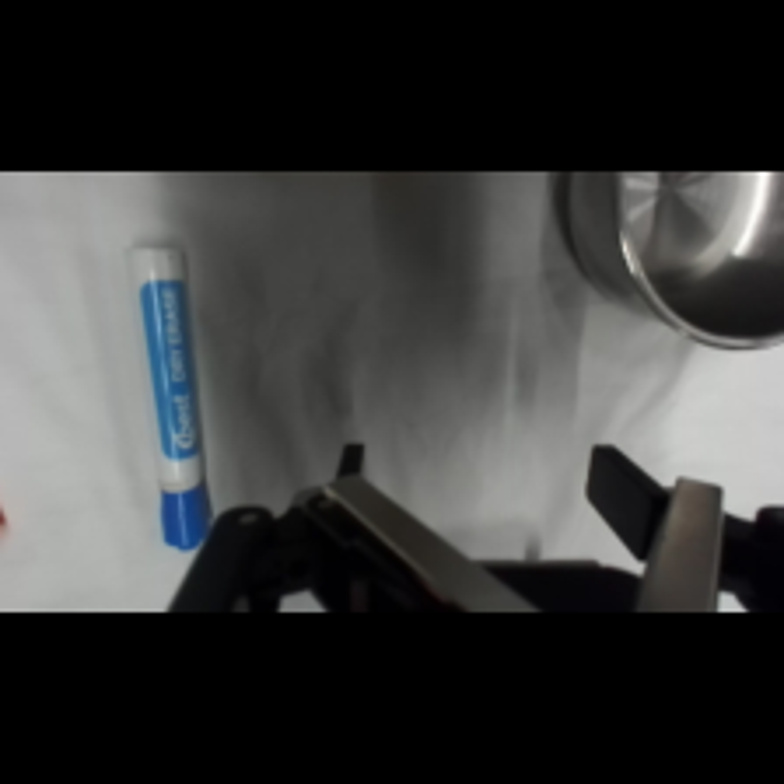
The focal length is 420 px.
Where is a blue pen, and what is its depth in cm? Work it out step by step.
Pixel: (173, 390)
Opposite edges: (158, 249), (189, 549)
Size in the image = √((189 - 158)² + (549 - 249)²) = 302 px
Physical size ≈ 12.2 cm
Depth = focal length · physical size / size in the image = 420 · 12.2 / 302 = 17.0 cm
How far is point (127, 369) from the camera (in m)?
0.174
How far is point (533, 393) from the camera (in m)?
0.215
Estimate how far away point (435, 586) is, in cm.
7.6
